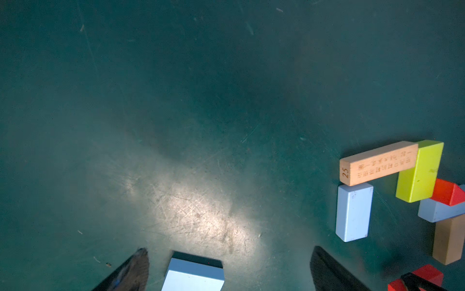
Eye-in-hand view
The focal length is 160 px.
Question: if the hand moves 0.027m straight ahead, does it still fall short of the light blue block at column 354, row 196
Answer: yes

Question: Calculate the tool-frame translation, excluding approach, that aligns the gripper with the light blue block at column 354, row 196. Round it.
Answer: 0.13m right / 0.03m down

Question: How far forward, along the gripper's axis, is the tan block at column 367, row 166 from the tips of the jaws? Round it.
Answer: 0.07m

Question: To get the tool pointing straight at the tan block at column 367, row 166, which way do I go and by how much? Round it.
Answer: 0.14m right / 0.00m up

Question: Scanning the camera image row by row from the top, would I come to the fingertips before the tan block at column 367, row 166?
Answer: no

